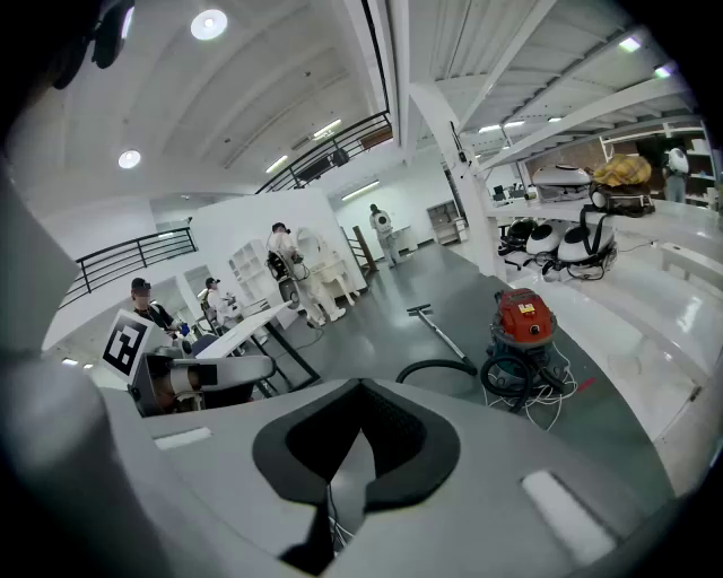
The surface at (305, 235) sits 281.5 cm from the camera.
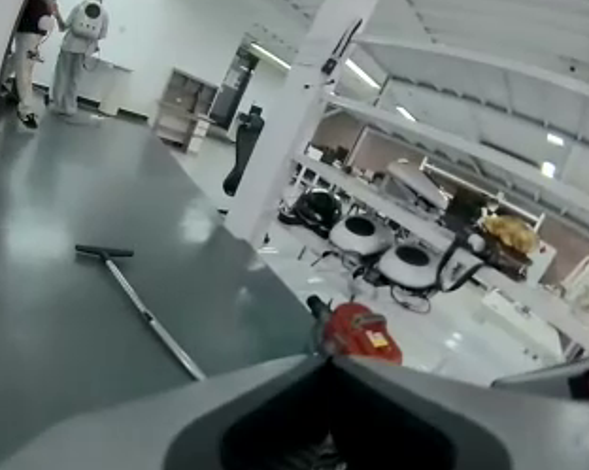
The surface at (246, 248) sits 196.4 cm from the camera.
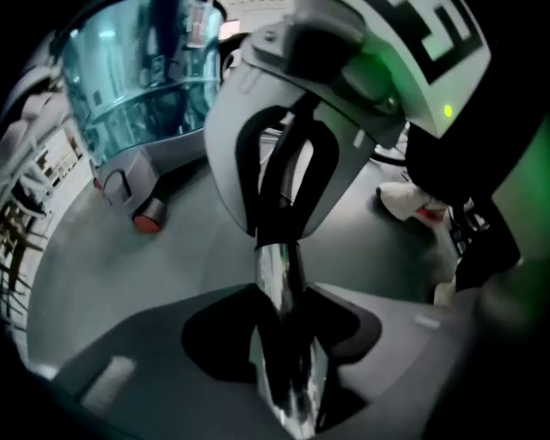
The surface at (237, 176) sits 9.1 cm from the camera.
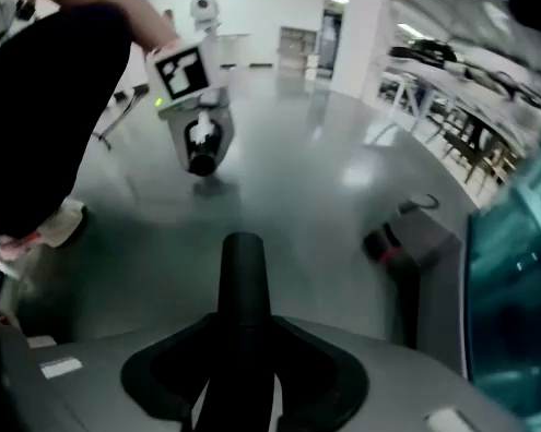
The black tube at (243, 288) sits 9.9 cm from the camera.
